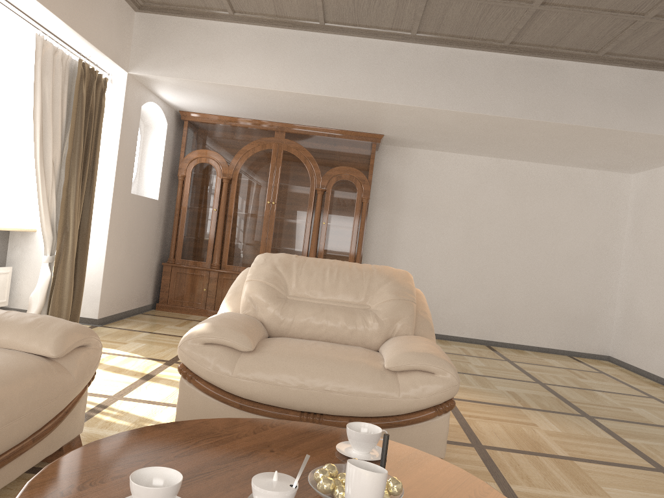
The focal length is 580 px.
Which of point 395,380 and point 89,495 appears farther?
point 395,380

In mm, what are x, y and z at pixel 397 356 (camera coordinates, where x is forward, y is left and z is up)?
(2633, -301, -491)

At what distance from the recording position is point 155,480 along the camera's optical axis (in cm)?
121

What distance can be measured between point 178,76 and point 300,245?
2307 millimetres

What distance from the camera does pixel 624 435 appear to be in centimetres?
370

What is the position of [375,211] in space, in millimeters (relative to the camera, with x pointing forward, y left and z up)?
(7117, -534, 469)

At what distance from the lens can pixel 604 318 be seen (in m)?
7.03

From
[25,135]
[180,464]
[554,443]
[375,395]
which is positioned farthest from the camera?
[25,135]

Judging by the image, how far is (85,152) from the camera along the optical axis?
191 inches

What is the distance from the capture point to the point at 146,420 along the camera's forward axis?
113 inches

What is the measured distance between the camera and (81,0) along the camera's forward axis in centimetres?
422

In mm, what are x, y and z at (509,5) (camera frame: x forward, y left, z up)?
(4199, -1300, 1778)

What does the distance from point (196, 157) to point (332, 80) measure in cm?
220

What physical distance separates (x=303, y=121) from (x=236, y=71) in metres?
1.32

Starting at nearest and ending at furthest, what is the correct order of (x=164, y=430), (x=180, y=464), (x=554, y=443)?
(x=180, y=464)
(x=164, y=430)
(x=554, y=443)

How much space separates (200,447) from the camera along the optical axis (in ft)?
5.11

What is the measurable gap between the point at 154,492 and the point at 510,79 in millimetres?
4829

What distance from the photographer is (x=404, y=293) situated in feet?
10.5

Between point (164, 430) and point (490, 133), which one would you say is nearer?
point (164, 430)

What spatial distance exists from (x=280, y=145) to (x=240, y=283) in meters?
3.52

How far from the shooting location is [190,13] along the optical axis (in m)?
5.10

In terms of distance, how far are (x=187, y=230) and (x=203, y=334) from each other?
419 centimetres

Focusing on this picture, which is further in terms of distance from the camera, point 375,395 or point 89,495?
point 375,395
